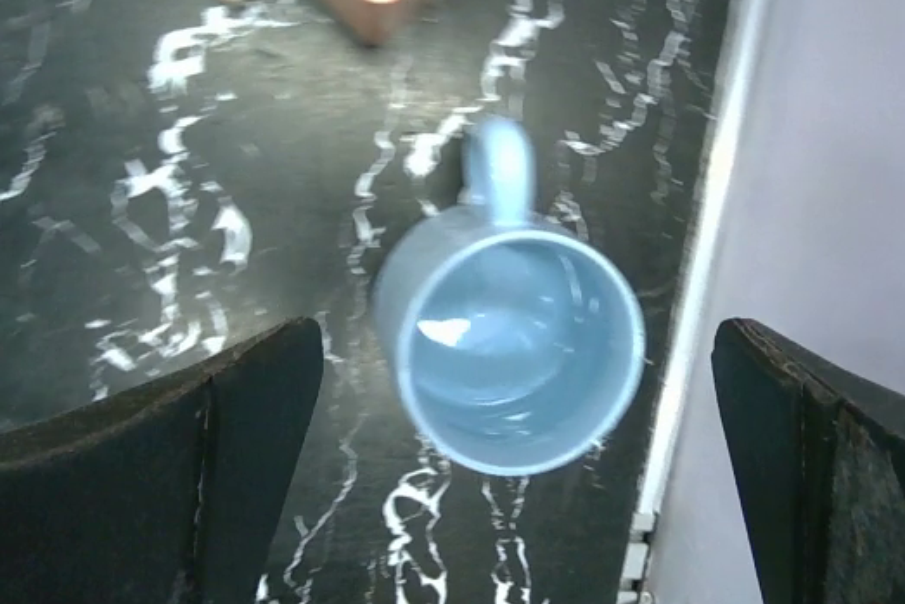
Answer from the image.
The object referred to as the blue cup is roughly 0.119 m long.
The blue cup is approximately 0.083 m in width.
